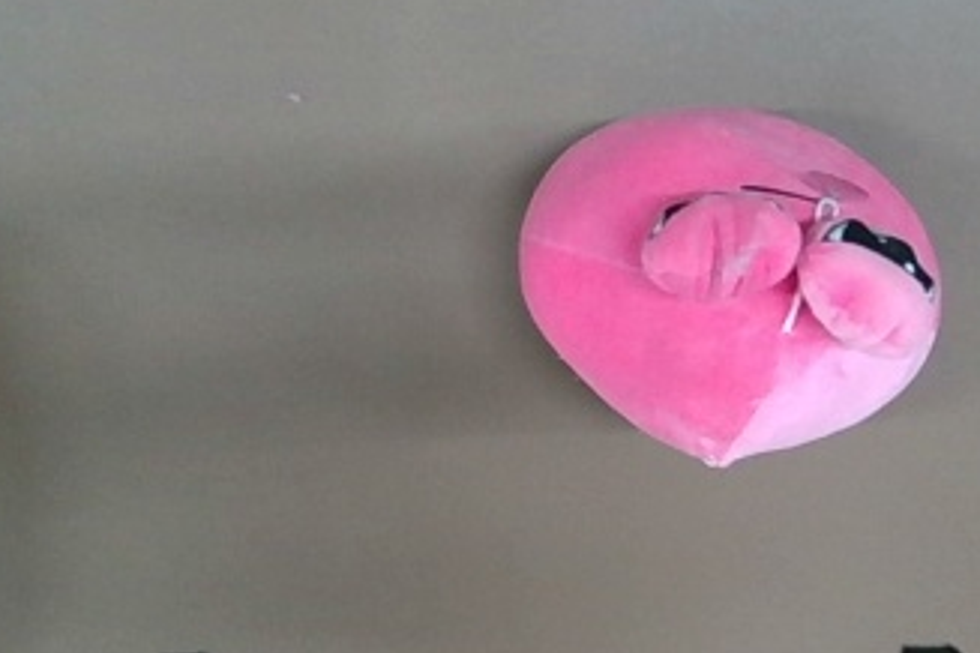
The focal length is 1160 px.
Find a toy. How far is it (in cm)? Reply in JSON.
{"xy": [732, 274], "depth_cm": 39.9}
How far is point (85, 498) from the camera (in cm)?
62.4
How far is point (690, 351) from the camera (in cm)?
45.6
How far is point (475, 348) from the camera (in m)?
0.604
